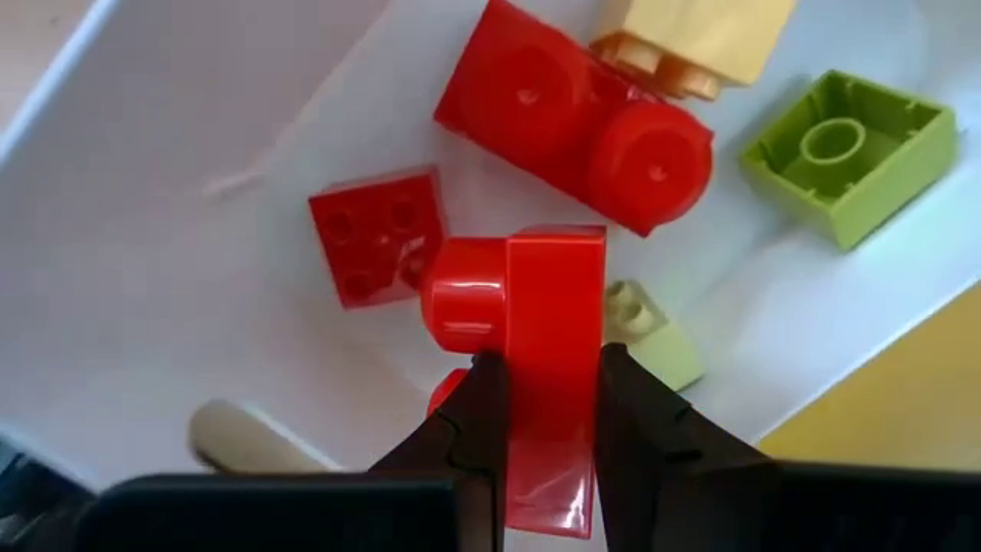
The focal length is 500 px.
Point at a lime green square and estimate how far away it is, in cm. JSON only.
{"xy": [848, 151], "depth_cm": 12.2}
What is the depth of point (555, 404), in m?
0.095
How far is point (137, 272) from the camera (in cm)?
15.1
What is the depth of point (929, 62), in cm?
13.5
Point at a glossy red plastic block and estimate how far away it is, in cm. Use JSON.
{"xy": [531, 345], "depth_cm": 9.5}
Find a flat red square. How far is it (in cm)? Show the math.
Pixel: (376, 232)
Opposite edges: (369, 180), (398, 299)
Apparent span = sqrt((398 - 369)^2 + (299 - 180)^2) = 122 px
True span: about 3.2 cm
Distance from the camera = focal length * true span / apparent span = 500 * 3.2 / 122 = 13.1 cm
